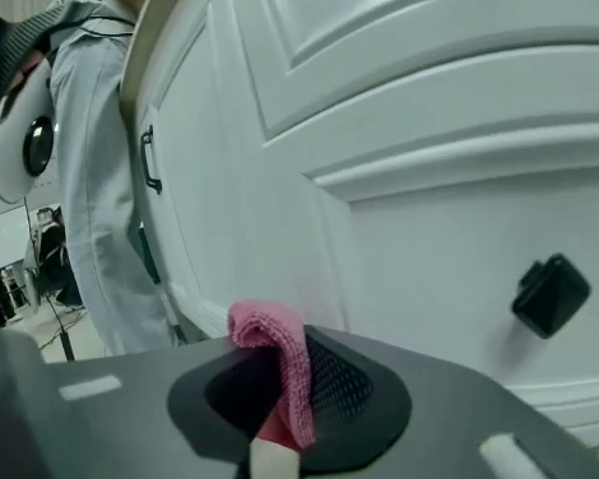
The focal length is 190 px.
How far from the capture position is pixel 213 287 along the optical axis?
259 mm

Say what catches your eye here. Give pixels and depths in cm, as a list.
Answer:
- cloth [274,336]: 8.7 cm

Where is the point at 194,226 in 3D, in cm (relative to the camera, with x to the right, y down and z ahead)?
(-14.4, -1.8, 24.4)

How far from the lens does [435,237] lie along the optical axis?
0.080 metres

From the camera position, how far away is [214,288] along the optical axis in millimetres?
259

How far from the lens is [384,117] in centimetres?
7.2

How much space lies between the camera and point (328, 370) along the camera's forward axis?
0.079 metres

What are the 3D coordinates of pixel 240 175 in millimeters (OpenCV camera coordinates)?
(-48, -52, 146)

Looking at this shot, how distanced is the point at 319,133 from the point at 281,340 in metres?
0.107

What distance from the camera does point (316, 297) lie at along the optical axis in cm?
13.6

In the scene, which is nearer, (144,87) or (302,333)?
(302,333)

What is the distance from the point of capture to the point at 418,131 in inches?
2.58

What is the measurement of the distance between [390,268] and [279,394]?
9.4cm

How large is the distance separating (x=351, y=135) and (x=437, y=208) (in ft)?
0.171

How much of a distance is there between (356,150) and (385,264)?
0.060 meters

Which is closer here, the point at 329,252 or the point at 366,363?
the point at 366,363

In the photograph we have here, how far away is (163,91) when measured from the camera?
0.694 ft

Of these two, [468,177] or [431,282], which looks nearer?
[468,177]
